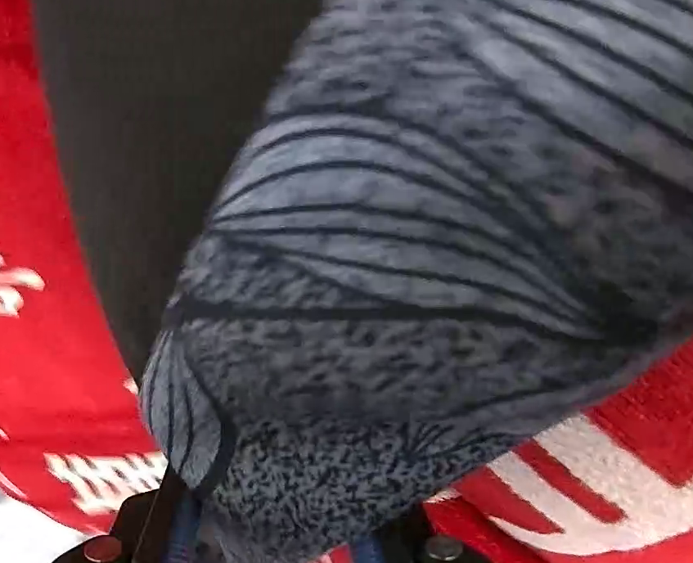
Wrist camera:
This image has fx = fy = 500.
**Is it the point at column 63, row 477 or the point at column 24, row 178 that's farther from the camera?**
The point at column 63, row 477

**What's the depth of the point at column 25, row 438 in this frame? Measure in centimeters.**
73.5 cm

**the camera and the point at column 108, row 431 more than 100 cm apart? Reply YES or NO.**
NO

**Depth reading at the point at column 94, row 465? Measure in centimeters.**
89.7 cm

